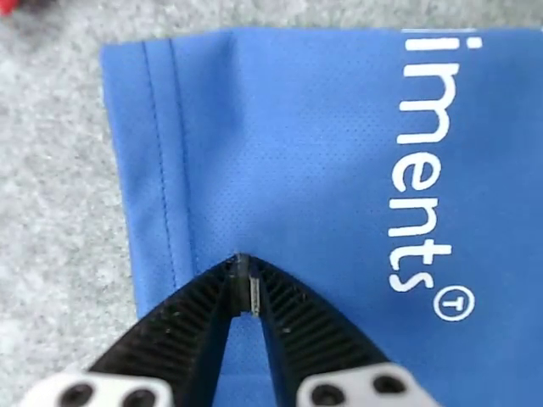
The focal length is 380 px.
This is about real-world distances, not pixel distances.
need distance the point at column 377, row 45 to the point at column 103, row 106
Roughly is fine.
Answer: Around 3 inches.
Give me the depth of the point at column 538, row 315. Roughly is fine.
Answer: The point at column 538, row 315 sits about 5 inches away.
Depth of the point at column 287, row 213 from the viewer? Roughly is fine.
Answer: Estimated at 5 inches.
